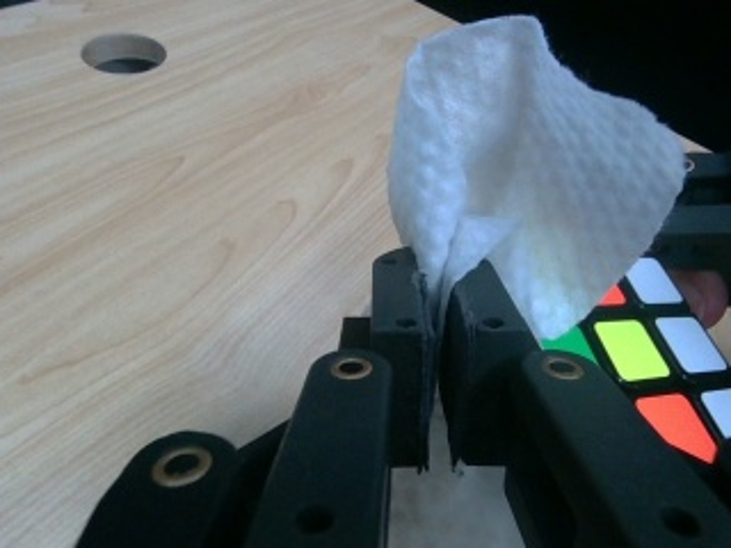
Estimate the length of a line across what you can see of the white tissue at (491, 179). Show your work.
True span ≈ 5.9 cm
Opposite edges: (399, 104), (615, 280)
Apparent span = √((615 − 399)² + (280 − 104)²) = 279 px
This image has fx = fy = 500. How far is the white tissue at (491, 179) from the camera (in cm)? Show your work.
Distance = focal length × true span / apparent span = 500 × 5.9 / 279 = 10.6 cm
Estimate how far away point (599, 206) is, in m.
0.101
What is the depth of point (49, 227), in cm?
22.2
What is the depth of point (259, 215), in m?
0.249
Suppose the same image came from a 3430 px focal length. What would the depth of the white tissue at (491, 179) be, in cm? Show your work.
Distance = focal length × true span / apparent span = 3430 × 5.9 / 279 = 72.5 cm
